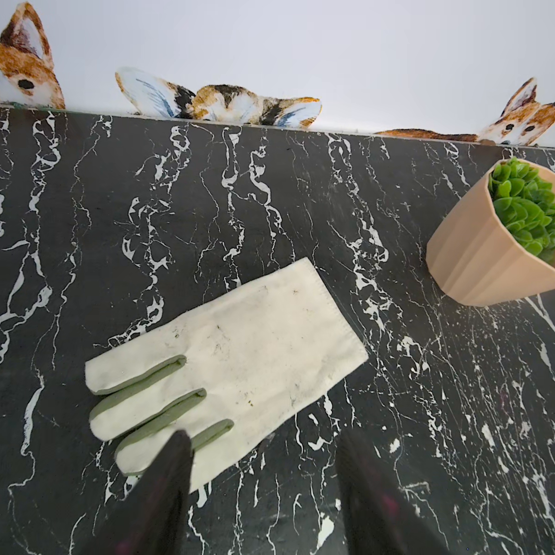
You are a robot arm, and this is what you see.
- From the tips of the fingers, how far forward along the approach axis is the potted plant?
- 0.223 m forward.
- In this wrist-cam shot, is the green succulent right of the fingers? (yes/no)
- Yes
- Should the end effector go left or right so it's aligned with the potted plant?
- Right, judging by the image.
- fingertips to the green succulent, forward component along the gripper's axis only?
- 0.236 m forward.
